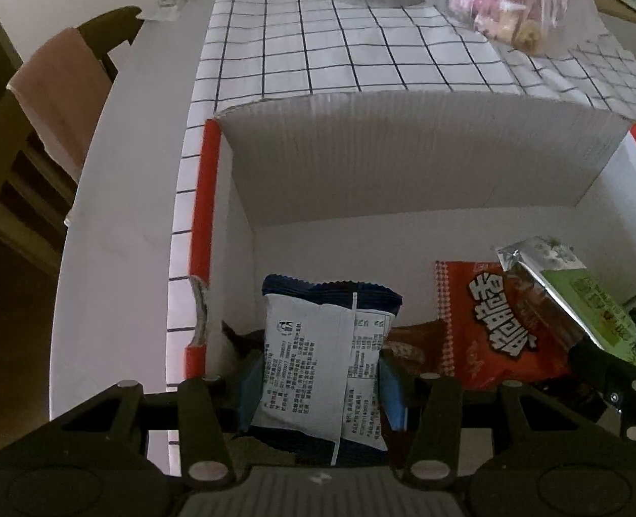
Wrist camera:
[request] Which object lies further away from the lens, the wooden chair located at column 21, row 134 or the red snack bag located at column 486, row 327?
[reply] The wooden chair, it's more distant.
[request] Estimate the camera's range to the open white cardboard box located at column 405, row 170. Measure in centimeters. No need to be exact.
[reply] Looks like 24 cm.
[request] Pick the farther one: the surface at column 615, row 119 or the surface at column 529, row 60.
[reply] The surface at column 529, row 60 is the farther one.
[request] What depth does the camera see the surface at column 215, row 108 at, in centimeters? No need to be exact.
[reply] The depth is 35 cm.
